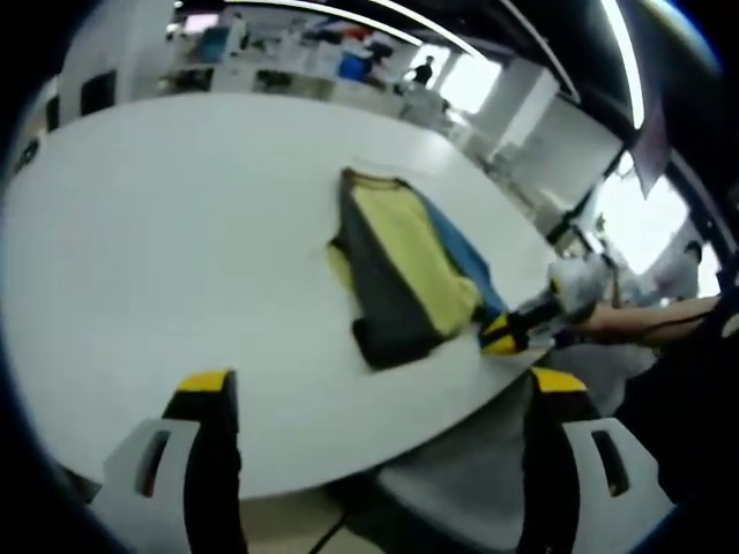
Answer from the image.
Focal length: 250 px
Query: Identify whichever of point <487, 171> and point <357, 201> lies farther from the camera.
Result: point <487, 171>
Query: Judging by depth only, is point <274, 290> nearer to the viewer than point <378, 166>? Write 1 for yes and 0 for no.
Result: 1
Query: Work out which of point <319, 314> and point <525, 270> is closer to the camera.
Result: point <319, 314>
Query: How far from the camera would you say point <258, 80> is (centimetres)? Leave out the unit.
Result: 305.8
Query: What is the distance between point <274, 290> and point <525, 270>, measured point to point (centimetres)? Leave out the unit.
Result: 58.9
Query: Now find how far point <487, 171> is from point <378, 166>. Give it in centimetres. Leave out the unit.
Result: 350.3
